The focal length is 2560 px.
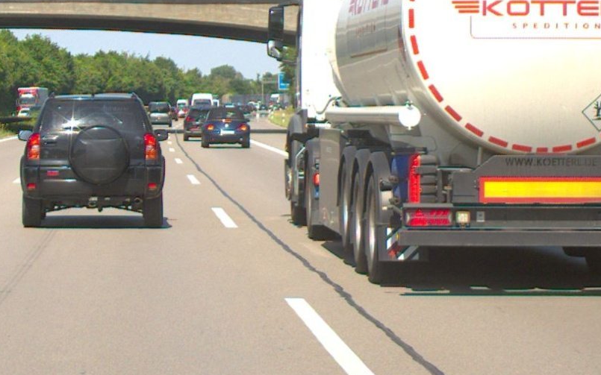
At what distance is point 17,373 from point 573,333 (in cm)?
463

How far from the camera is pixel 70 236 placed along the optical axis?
28313 mm

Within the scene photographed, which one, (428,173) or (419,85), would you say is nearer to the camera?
(428,173)

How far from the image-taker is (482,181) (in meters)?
19.8

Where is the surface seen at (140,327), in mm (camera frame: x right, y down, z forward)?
(-1079, 944, 17255)

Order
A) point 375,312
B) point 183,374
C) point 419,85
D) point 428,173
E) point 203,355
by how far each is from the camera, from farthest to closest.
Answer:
point 419,85, point 428,173, point 375,312, point 203,355, point 183,374

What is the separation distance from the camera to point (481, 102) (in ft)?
65.6

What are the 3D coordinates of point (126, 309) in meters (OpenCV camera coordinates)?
(-1.27, 0.89, 18.76)

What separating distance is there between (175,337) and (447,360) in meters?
2.11

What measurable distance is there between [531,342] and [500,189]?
2.94 m

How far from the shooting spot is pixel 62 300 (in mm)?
19407

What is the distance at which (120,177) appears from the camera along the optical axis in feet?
97.2

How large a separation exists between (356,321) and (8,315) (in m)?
2.47

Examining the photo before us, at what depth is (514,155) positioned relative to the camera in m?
20.6

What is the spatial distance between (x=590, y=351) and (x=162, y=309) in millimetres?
3844

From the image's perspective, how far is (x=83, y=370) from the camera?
47.5 ft

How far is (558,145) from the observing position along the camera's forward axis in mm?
19914

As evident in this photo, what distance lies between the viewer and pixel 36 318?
1803 cm

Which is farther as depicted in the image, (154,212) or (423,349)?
(154,212)

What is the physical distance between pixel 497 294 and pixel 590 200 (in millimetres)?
1360

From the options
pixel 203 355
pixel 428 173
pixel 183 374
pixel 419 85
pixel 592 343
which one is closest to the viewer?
pixel 183 374

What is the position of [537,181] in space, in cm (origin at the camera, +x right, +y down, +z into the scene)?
(179, -4, 1945)

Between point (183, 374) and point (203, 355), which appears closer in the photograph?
point (183, 374)
